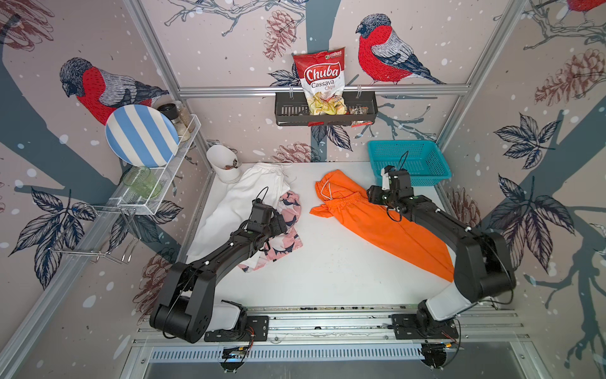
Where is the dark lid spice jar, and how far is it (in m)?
(171, 110), 0.804 m
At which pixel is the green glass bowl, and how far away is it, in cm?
(140, 179), 70.4 cm
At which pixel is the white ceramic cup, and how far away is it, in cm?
(222, 159), 111.6 cm
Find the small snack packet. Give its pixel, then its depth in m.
(354, 110), 0.924 m
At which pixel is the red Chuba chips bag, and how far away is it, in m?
(321, 74), 0.810 m
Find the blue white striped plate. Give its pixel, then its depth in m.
(141, 135), 0.737 m
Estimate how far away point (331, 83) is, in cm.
84.3
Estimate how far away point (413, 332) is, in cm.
73.5
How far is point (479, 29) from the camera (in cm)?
80.2
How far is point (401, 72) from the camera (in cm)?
93.3
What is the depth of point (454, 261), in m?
0.500
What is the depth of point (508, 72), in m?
0.786
